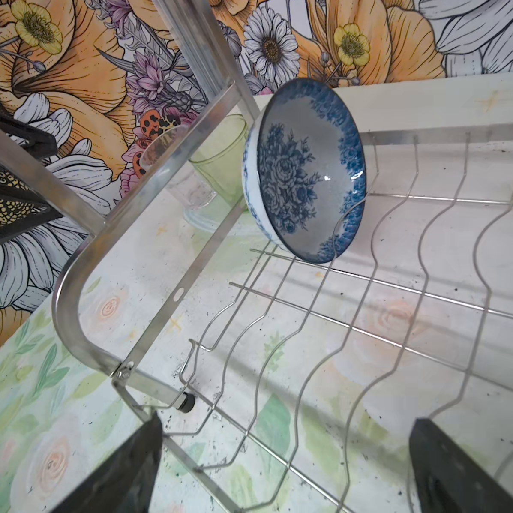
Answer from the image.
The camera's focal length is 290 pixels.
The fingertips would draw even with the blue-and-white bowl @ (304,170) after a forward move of 20.2 centimeters.
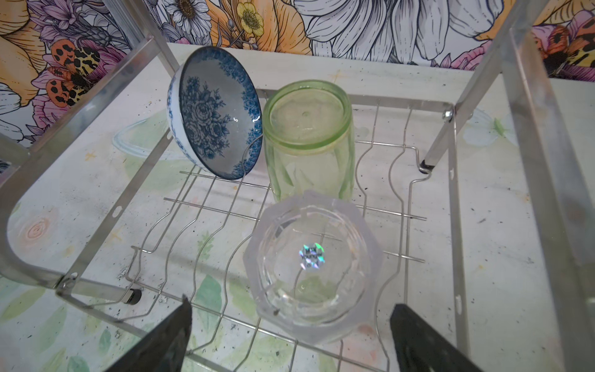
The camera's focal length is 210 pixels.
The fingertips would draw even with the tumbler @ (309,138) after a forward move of 7.2 centimeters.
